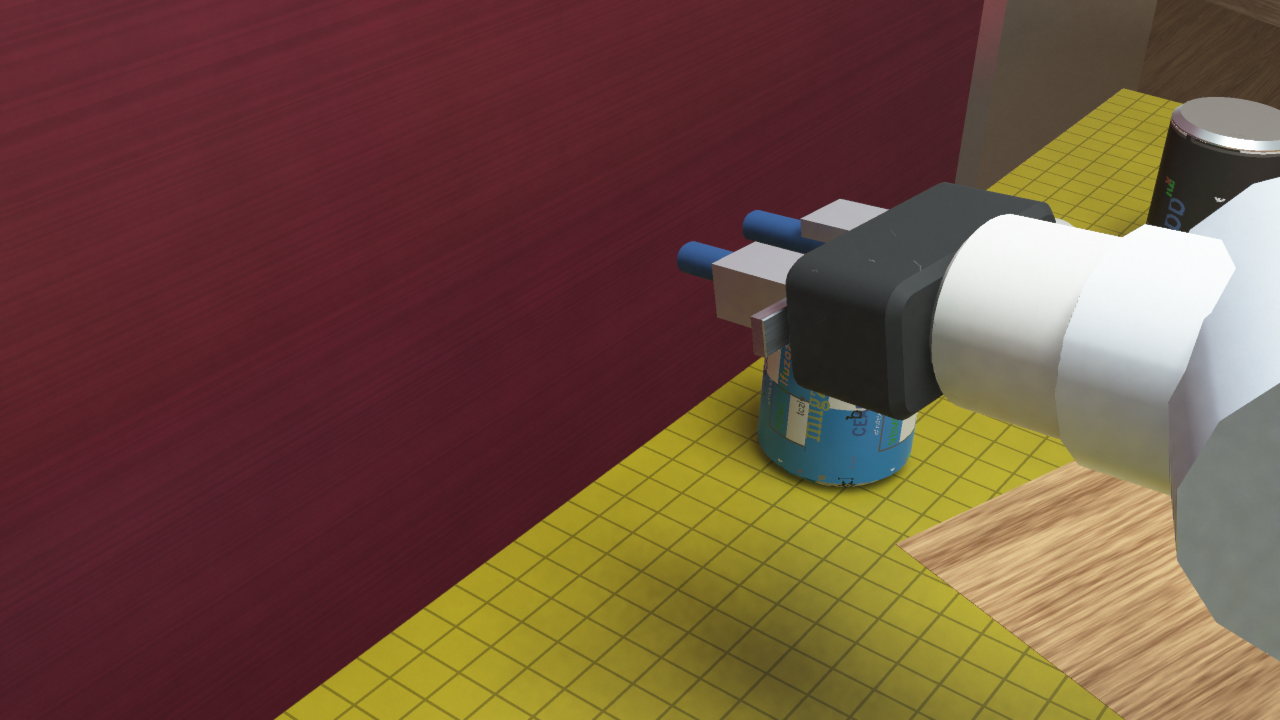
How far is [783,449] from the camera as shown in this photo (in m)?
0.733

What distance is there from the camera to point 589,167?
0.877 m

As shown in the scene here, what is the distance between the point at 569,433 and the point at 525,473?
44 millimetres

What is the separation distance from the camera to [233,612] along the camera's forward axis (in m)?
0.757

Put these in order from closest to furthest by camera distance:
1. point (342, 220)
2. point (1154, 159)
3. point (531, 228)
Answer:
1. point (342, 220)
2. point (531, 228)
3. point (1154, 159)

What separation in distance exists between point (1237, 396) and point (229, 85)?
1.436 feet

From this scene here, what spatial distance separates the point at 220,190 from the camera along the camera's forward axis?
65.4cm

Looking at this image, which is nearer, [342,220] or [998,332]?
[998,332]

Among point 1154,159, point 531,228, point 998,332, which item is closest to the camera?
point 998,332

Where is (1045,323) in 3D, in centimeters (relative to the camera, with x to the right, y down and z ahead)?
(12.0, -1.1, 44.6)

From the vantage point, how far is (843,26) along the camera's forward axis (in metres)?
1.076

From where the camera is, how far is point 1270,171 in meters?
0.852

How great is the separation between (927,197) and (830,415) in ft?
0.654

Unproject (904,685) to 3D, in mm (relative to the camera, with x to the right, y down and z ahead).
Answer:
(109, 134, 620)

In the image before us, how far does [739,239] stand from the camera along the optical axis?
41.69 inches

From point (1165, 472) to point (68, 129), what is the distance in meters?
0.419

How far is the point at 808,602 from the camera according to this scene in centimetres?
66.2

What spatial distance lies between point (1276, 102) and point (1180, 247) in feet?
9.964

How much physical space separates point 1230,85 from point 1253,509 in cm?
315.5

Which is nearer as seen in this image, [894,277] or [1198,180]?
[894,277]

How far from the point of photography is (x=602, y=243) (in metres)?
0.917

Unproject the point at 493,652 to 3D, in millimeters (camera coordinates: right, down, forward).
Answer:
(-61, 122, 628)
